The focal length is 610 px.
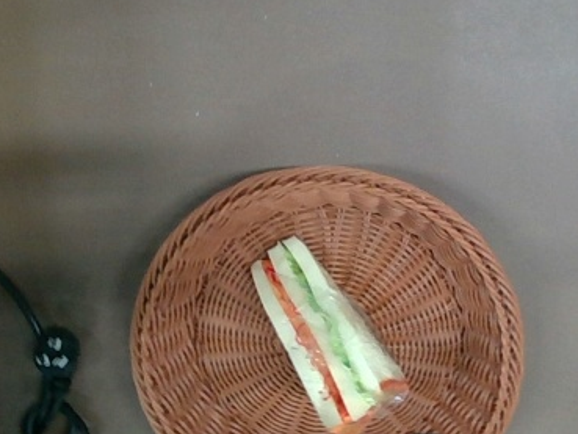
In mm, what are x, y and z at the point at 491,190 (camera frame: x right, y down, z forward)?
(159, -21, 469)

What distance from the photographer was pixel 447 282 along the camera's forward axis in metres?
0.479

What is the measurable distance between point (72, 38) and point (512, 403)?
1.432ft

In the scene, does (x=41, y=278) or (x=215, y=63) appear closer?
(x=215, y=63)

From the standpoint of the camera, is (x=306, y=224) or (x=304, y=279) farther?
(x=306, y=224)

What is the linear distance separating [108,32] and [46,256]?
0.191m

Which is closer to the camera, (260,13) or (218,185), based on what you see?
(260,13)

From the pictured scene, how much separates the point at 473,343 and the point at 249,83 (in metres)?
0.269

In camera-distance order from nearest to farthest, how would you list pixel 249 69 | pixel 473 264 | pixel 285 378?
pixel 473 264 < pixel 249 69 < pixel 285 378

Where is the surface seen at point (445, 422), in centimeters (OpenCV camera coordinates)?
(12.7, 16.6, 48.6)

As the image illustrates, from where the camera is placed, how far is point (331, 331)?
0.411m

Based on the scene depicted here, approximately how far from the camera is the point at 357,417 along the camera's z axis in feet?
1.241

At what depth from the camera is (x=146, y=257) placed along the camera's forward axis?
50.8 centimetres

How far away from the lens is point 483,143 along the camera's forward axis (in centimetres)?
46.1

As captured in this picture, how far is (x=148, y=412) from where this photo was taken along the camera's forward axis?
477 millimetres

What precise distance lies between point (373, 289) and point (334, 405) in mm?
119

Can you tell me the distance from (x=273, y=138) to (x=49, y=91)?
0.180 metres

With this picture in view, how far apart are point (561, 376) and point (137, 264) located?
365 mm

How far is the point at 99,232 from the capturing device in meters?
0.507

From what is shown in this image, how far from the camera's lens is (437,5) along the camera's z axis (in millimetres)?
444

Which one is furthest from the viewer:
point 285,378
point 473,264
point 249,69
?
point 285,378

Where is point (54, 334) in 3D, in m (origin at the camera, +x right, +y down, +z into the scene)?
(-0.193, 0.097, 0.513)

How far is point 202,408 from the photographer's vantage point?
1.660 feet
